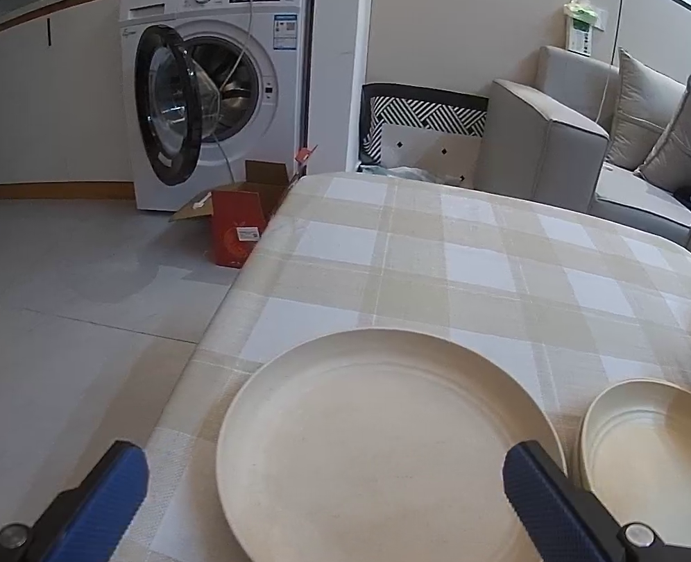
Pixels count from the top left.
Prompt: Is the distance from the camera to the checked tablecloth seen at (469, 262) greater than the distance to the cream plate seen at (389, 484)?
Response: yes

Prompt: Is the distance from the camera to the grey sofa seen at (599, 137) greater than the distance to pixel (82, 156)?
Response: no

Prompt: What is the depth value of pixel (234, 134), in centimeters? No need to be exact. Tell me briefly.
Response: Along the camera's viewing axis, pixel (234, 134) is 126 centimeters out.

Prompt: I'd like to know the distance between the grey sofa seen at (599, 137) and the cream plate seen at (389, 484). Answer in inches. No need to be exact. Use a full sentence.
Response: Between the grey sofa seen at (599, 137) and the cream plate seen at (389, 484), the distance is 42 inches.

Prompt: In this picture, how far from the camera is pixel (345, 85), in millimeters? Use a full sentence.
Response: From the viewpoint of this photo, pixel (345, 85) is 1186 millimeters away.

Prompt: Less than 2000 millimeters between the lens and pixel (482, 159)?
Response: yes

